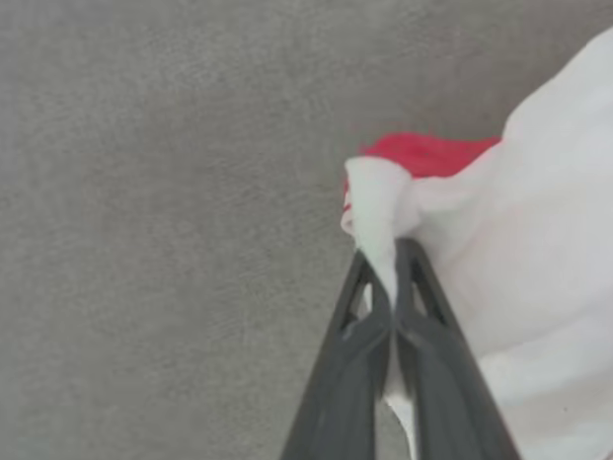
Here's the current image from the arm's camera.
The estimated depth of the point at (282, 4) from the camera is 9.1 inches.
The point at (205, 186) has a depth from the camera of 9.6 inches.
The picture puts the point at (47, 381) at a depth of 10.9 inches.
